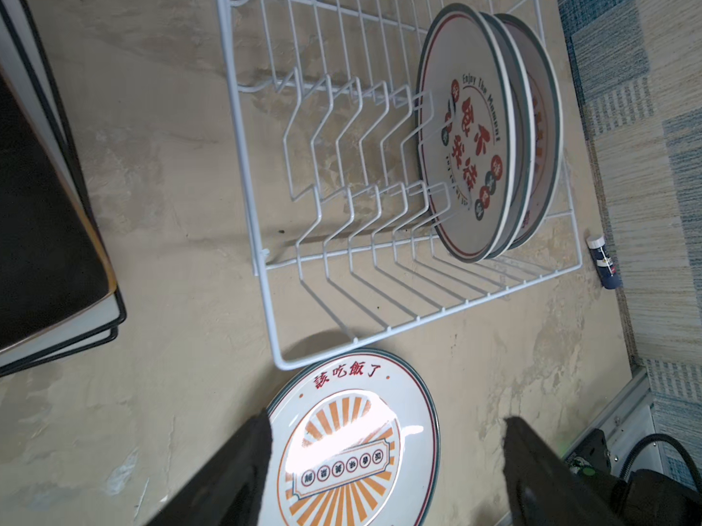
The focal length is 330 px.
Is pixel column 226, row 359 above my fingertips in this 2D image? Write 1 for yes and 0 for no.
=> 1
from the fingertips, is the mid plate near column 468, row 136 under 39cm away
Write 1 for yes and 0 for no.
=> 1
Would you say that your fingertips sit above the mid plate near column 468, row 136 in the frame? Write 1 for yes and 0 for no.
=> 0
